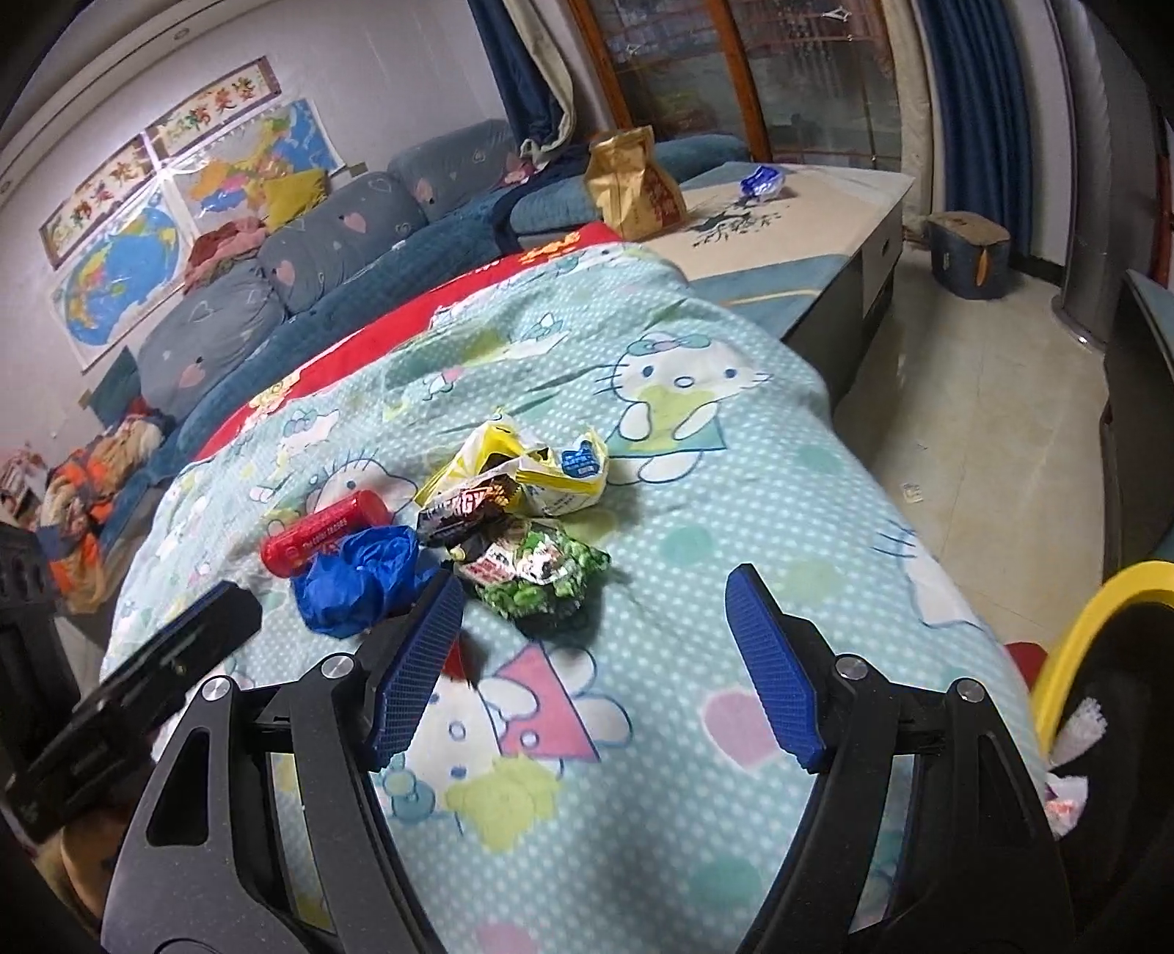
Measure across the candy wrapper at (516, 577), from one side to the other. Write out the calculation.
True size ~ 4.5 cm
Opposite edges: (494, 609), (556, 524)
Apparent size = sqrt((556 - 494)**2 + (609 - 524)**2) = 105 px
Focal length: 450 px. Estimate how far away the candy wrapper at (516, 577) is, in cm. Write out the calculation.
Distance = focal length * true size / apparent size = 450 * 4.5 / 105 = 19.3 cm
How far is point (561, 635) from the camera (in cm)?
17.0
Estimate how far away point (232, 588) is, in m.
0.11
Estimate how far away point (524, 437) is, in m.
0.24
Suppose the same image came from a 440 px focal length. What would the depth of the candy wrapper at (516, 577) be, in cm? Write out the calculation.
Distance = focal length * true size / apparent size = 440 * 4.5 / 105 = 18.9 cm
